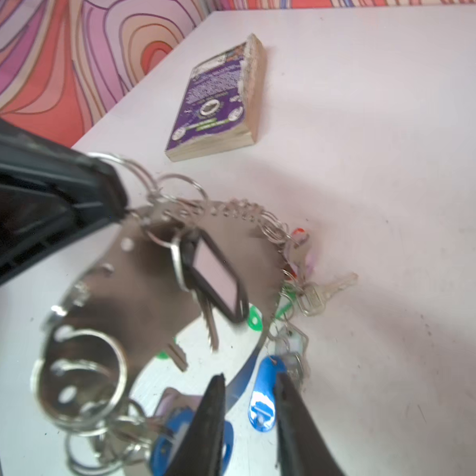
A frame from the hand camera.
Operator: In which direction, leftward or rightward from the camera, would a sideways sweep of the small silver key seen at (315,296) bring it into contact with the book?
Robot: Leftward.
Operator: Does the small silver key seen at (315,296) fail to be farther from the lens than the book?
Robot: Yes.
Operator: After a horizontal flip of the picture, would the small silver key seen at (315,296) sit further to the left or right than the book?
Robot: Left.
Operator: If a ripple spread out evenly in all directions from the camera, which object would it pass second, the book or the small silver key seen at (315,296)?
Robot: The book.
